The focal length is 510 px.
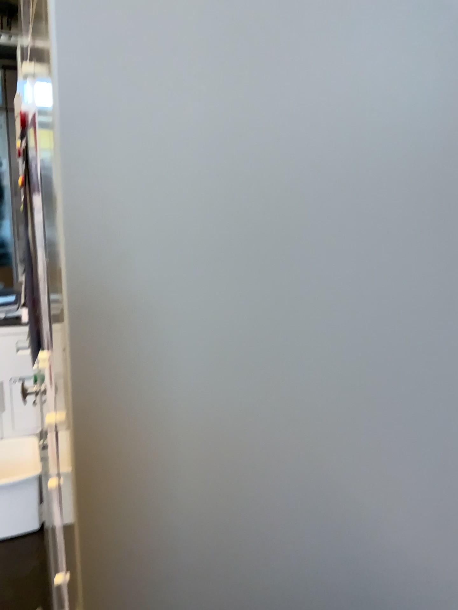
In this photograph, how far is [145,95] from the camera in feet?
0.80

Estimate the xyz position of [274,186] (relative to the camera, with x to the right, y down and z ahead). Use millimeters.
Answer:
(25, -62, 278)

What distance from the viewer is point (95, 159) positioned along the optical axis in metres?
0.24

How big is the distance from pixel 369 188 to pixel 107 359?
0.59 ft

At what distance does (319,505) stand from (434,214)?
20 centimetres

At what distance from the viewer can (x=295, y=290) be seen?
11.7 inches

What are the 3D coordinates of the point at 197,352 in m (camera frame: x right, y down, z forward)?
(-0.02, 0.03, 0.28)

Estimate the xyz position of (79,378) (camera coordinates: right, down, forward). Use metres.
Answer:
(-0.08, 0.04, 0.27)

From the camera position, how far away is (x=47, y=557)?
2.06 meters

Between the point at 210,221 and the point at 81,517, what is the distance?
0.18m

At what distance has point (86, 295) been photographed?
258mm

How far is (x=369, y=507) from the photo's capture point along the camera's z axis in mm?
354

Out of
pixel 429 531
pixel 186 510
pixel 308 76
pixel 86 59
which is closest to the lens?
pixel 86 59

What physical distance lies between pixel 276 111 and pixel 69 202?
0.39ft

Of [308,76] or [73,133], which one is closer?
[73,133]

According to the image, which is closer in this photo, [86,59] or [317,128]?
[86,59]

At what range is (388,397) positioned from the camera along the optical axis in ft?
1.12

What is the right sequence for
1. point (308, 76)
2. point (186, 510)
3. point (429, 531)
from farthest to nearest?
point (429, 531) > point (186, 510) > point (308, 76)

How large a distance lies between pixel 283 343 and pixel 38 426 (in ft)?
8.77

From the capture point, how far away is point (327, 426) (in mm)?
325

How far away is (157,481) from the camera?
29 cm

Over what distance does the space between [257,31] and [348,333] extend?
178mm

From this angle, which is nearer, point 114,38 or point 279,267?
point 114,38
